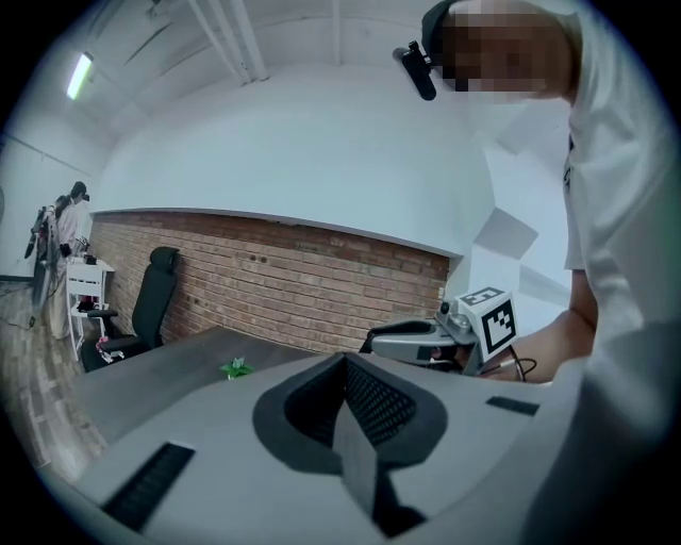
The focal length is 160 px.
Prompt: What's the distance between the surface at x=281, y=129 and the surface at x=196, y=263?
Response: 40.4 inches

Prompt: What is the distance between the camera and the surface at x=281, y=129?
Response: 30.1 inches

Prompt: What's the distance to the surface at x=476, y=308 from the camera position?
Response: 6.3 inches

Prompt: Find the distance between the surface at x=301, y=340 and the camera.
Response: 33.0 inches

Prompt: How far back from the lens is the surface at x=380, y=340?
Response: 7.9 inches

